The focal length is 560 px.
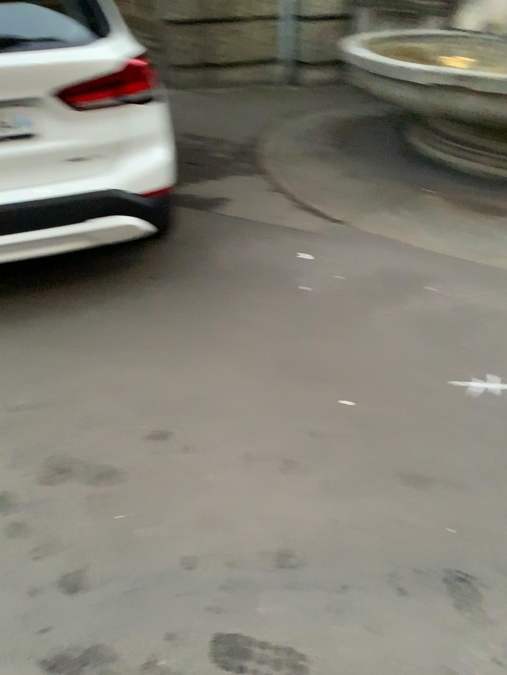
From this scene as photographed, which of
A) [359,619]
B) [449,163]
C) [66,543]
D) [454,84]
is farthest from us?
[449,163]

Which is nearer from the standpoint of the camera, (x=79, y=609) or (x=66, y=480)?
(x=79, y=609)

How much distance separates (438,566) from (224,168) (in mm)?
3642

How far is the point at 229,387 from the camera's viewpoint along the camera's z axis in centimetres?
213

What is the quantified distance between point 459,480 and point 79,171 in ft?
6.47

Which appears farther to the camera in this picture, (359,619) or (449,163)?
(449,163)

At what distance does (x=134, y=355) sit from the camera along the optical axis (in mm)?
2316

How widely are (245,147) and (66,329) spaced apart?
10.0 feet

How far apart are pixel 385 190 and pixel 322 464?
8.80ft

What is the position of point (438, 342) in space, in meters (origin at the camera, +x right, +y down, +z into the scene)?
(0.79, 0.05, 2.37)

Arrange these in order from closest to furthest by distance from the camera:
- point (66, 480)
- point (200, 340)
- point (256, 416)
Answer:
point (66, 480), point (256, 416), point (200, 340)

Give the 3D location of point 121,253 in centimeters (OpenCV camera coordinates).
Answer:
(-75, -44, 320)

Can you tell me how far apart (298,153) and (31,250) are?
292 centimetres

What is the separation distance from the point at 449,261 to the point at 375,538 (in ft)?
6.20

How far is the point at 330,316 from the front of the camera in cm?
257

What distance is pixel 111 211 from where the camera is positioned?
8.41 ft

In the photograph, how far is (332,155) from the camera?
4.66m

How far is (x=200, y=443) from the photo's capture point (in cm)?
188

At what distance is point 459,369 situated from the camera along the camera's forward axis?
2203 mm

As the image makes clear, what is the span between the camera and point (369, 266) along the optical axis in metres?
2.99

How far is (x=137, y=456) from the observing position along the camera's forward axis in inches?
72.3

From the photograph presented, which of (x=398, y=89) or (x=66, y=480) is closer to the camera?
(x=66, y=480)

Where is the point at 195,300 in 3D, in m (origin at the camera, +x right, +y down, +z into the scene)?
(-0.28, -0.14, 2.71)
